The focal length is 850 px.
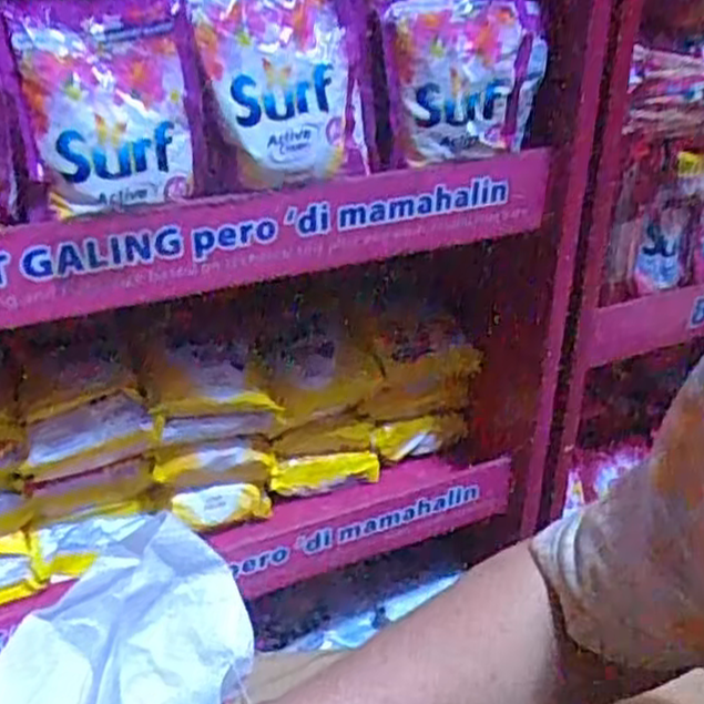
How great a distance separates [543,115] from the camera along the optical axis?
1.775 feet

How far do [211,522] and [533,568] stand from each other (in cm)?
29.4

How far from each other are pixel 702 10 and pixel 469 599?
466 mm

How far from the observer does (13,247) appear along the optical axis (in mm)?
413

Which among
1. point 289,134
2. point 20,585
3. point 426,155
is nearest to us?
point 289,134

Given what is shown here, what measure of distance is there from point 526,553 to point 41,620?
0.286 metres

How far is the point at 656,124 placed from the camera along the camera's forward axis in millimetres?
579

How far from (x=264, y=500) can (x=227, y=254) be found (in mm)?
226

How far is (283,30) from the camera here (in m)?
0.437

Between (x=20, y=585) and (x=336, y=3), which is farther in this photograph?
(x=20, y=585)

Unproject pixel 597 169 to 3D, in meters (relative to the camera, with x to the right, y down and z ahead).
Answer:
(0.162, -0.121, 0.570)

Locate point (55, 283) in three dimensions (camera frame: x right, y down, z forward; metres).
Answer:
(-0.149, -0.035, 0.429)

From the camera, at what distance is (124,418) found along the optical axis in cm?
53.7

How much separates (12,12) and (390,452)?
42.5cm

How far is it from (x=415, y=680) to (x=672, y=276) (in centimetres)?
45.5

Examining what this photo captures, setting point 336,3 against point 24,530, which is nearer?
point 336,3

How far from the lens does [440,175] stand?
1.651ft

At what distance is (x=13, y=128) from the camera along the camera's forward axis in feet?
1.308

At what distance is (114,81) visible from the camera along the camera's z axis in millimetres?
411

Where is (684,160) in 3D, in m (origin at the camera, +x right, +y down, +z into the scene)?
(0.239, -0.138, 0.621)

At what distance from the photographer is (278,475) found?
0.626 metres

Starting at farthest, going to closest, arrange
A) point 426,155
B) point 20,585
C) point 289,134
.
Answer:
point 20,585 > point 426,155 > point 289,134

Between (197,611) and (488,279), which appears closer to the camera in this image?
(197,611)
